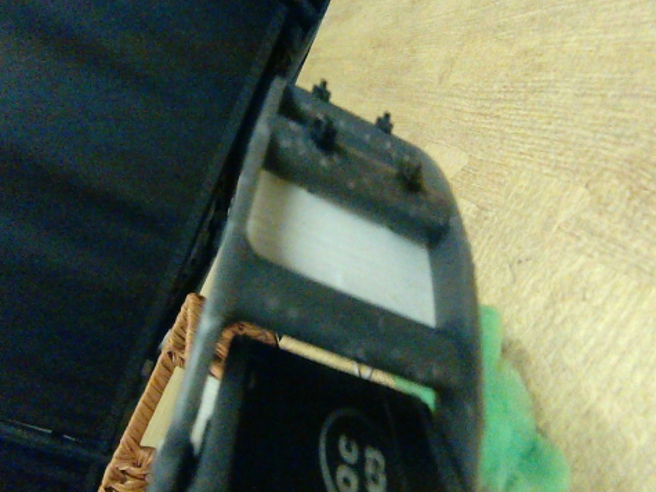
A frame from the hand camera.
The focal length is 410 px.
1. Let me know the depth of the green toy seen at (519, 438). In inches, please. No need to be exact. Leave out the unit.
6
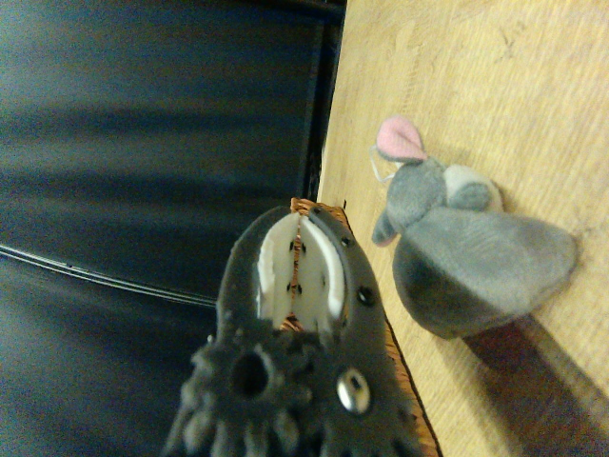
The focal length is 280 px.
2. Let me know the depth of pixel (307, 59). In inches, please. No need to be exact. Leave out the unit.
24
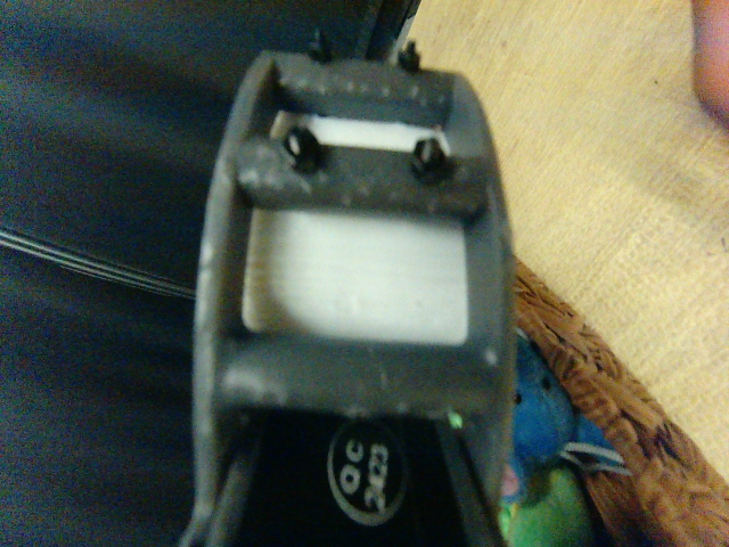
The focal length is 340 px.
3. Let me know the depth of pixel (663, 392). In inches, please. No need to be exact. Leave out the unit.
5
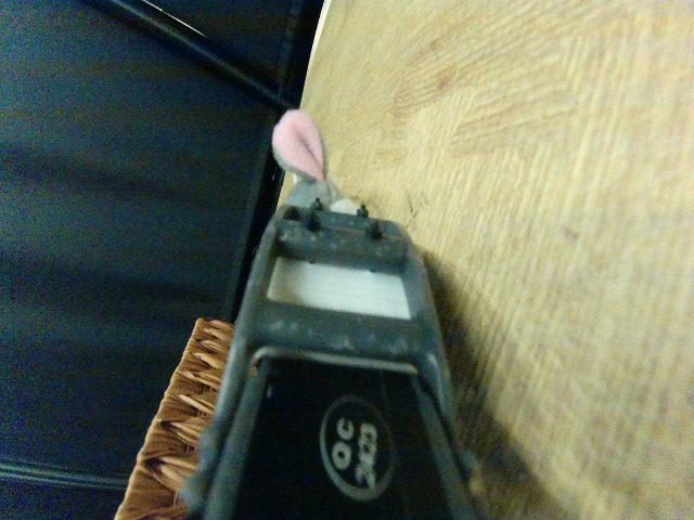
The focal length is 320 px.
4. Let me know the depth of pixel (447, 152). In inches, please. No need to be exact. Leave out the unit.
4
